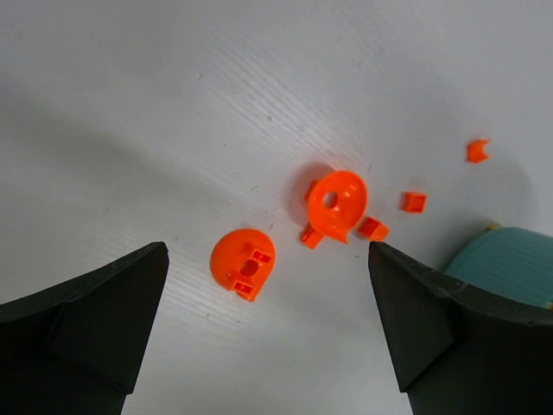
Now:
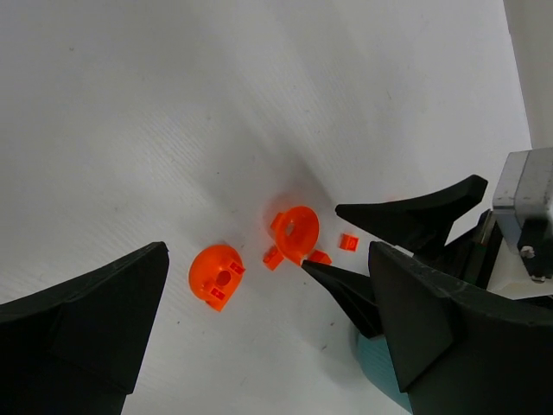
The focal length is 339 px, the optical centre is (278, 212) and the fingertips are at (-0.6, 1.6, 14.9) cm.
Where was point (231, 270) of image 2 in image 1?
[255, 260]
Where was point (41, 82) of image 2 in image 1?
out of view
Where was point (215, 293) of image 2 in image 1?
[240, 286]
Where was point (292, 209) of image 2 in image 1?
[329, 176]
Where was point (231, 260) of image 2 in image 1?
[254, 249]
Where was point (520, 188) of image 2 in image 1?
out of view
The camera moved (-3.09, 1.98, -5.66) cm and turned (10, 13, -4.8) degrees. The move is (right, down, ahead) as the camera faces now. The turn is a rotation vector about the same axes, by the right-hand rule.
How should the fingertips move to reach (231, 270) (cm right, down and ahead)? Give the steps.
Match in image 1: (255, 260)
Lens distortion: small
Corrected for the turn = (255, 260) rotated by (-10, -13, 4.8) degrees = (165, 321)
Parallax in x = 165 - 231 = -66 px
Pixels from centre = 165 - 278 = -113 px
Depth = (focal length * move right - pixels from centre * move ahead) / parallax = (339 * (-3.09) - (-113) * (-5.66)) / (-66) = (-1047.51 - 639.58) / (-66) = -1687.09 / (-66) = 25.6 cm
Right of the camera = (x - centre x) * depth / focal length = (231 - 278) * 25.6 / 339 = -3.5 cm
Down from the camera = (y - centre y) * depth / focal length = (270 - 212) * 25.6 / 339 = 4.4 cm
Offset = (right, down, depth) - fingertips = (-3.5, 4.4, 25.6) - (-0.6, 1.6, 14.9) = (-2.9, 2.8, 10.7) cm
If I closed now, would that point be between the fingertips? no
